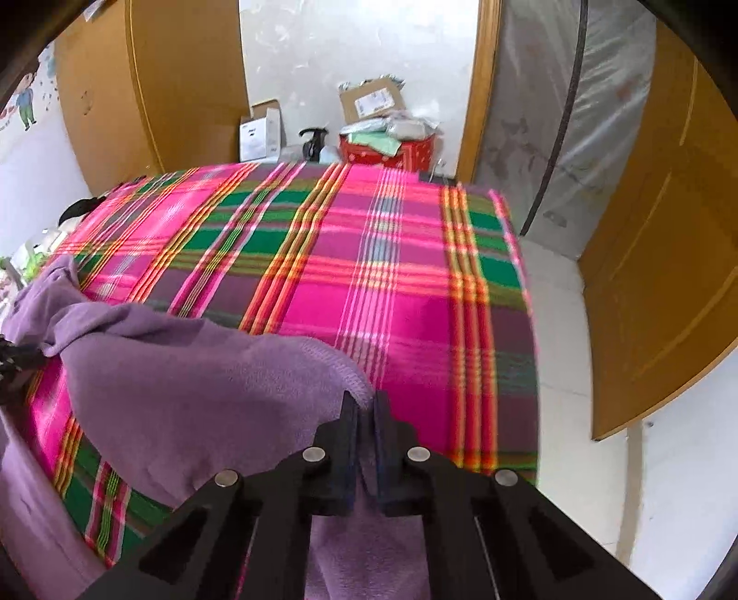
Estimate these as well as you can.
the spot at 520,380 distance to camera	16.3 centimetres
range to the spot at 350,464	7.5 centimetres
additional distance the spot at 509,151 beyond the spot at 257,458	90.3 centimetres
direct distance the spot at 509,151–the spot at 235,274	135.0 centimetres
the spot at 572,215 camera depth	111.4 centimetres
